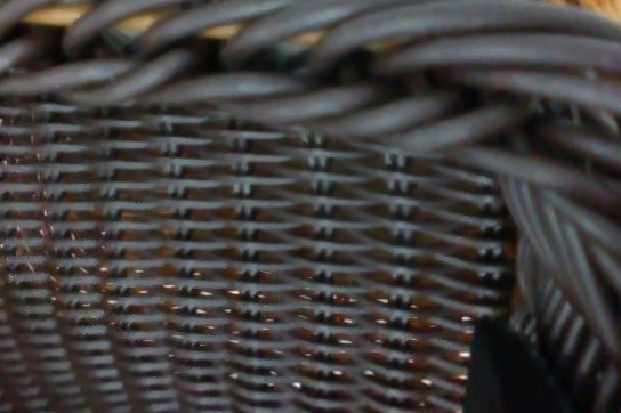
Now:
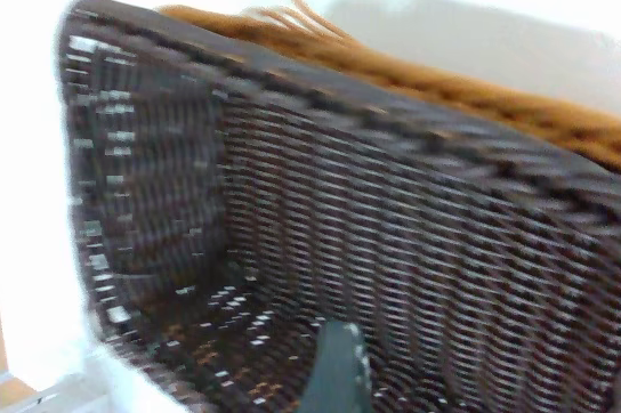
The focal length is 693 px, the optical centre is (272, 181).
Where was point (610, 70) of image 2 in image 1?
out of view
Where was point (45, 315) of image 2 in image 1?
out of view
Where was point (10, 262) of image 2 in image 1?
out of view
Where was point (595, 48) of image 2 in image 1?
out of view
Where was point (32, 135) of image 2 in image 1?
out of view
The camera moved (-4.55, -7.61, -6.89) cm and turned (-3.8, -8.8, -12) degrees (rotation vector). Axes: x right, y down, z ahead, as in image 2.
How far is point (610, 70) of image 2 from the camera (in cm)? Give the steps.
Match in image 1: out of view, so can't triangulate
Depth ~ 31.1 cm
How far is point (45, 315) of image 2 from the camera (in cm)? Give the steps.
Match in image 1: out of view, so can't triangulate
Depth ~ 76.9 cm
